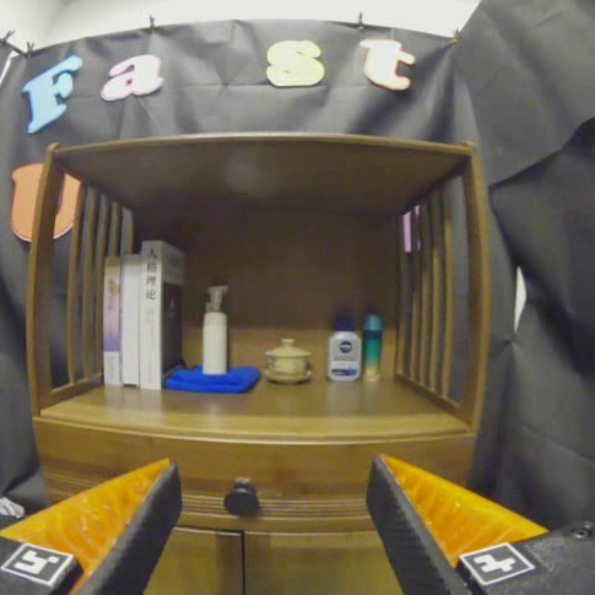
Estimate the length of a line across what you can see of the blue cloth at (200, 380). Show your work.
True span ≈ 15.7 cm
Edges: (164, 381), (258, 379)
Apparent span = sqrt((258 - 164)^2 + (381 - 379)^2) = 94 px
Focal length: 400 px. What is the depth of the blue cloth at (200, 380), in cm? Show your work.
Depth = focal length * true span / apparent span = 400 * 15.7 / 94 = 66.8 cm
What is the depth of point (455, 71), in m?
1.032
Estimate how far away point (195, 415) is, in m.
0.495
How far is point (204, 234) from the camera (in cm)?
76.9
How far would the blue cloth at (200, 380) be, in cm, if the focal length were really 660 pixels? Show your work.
Depth = focal length * true span / apparent span = 660 * 15.7 / 94 = 110.2 cm
